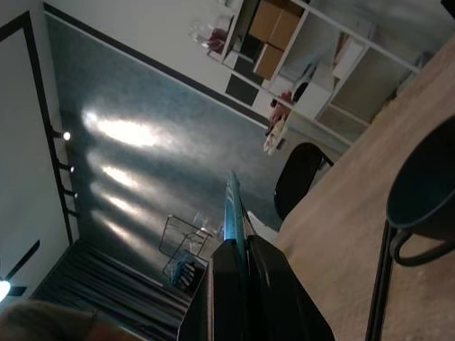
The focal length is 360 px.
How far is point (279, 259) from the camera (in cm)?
8.5
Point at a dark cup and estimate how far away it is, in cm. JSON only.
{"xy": [452, 197], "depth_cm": 21.8}
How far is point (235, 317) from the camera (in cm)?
6.9
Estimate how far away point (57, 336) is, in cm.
88.8
